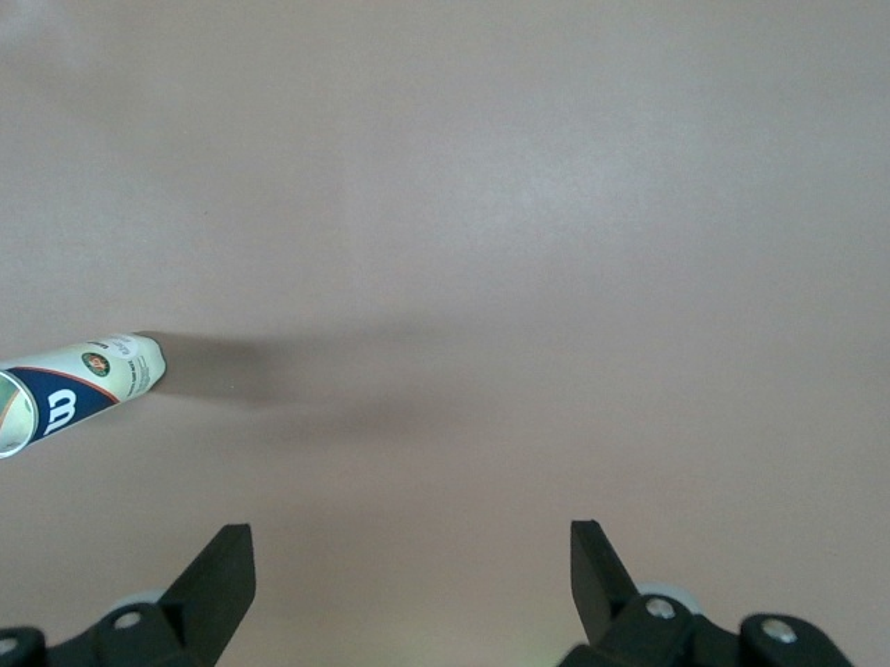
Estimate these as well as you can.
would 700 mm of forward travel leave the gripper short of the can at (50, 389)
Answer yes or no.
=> No
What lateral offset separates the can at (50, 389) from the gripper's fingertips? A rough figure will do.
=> It's 32 cm to the left.
